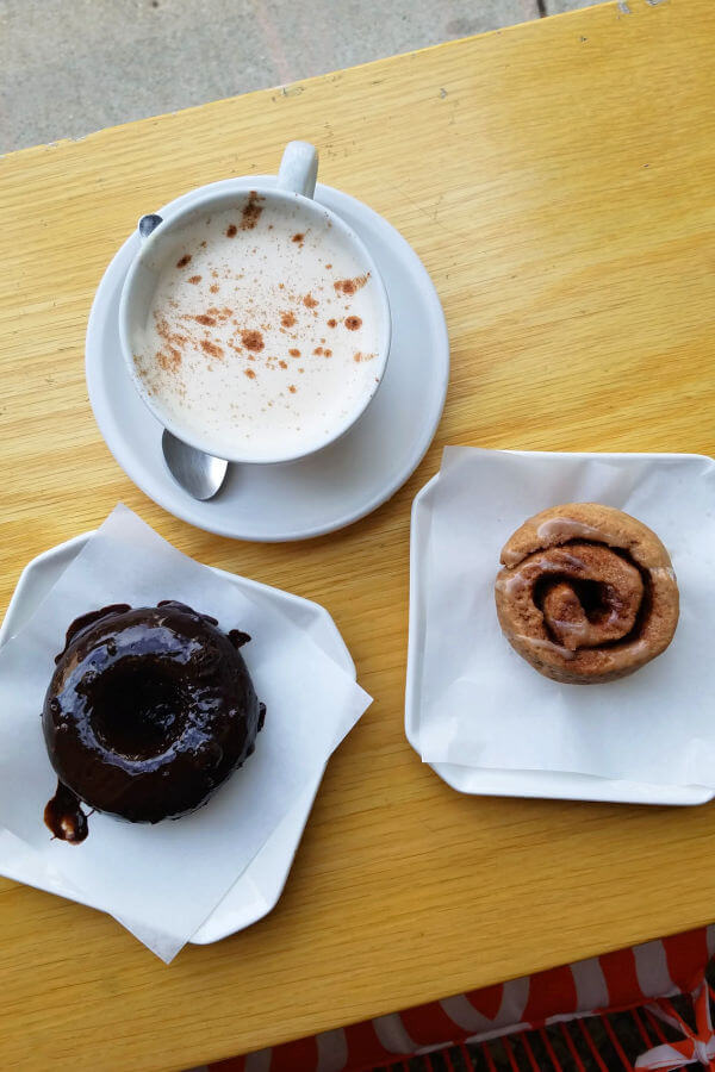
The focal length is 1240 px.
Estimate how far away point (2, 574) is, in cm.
55.5
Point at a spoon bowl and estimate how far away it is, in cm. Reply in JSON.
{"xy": [193, 467], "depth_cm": 53.5}
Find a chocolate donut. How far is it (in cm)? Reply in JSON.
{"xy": [147, 712], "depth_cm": 54.3}
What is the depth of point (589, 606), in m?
0.537
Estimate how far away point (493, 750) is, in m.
0.540
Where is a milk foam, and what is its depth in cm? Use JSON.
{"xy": [261, 332], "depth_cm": 51.2}
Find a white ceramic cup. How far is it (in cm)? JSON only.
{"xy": [215, 201], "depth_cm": 50.4}
